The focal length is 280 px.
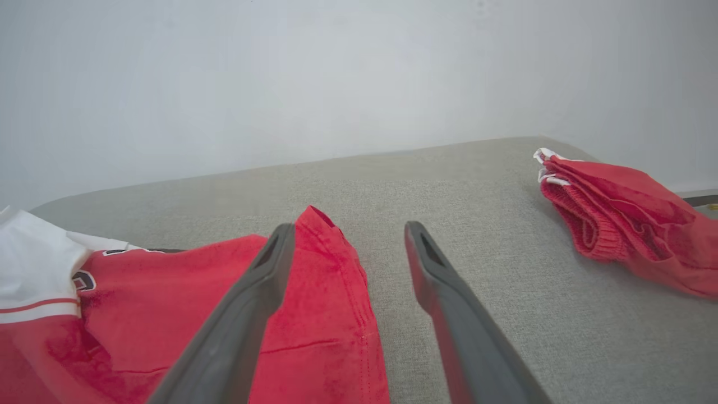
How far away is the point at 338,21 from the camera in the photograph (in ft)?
1.646

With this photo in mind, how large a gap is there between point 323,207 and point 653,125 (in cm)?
79.1

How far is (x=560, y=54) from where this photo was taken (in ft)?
1.729

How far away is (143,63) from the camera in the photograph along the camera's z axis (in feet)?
1.757

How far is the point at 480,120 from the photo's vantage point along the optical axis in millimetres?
602

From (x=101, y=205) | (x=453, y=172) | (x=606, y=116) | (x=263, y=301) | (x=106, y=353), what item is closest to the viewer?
(x=263, y=301)

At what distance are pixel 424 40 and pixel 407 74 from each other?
65 mm

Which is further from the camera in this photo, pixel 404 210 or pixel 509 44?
pixel 509 44

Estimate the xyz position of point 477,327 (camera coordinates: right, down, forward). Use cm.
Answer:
(2.9, 2.5, 6.7)

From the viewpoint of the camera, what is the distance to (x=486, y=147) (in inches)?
17.36

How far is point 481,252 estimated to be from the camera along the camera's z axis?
26.1 cm

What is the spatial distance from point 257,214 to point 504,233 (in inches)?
11.23

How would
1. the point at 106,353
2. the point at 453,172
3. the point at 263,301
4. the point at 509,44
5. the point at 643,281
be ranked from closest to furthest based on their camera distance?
the point at 263,301 → the point at 106,353 → the point at 643,281 → the point at 453,172 → the point at 509,44

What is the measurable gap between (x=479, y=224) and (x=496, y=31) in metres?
0.442

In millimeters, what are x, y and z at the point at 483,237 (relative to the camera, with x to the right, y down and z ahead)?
(123, 14, 276)

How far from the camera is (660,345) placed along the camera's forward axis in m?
0.185

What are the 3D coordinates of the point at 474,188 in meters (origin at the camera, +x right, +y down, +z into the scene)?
(0.143, -0.044, 0.344)

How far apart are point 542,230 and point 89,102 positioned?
87.3cm

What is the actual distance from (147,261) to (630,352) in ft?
1.253

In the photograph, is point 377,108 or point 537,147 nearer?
point 537,147

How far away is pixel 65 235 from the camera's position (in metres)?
0.234

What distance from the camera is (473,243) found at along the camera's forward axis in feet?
0.885
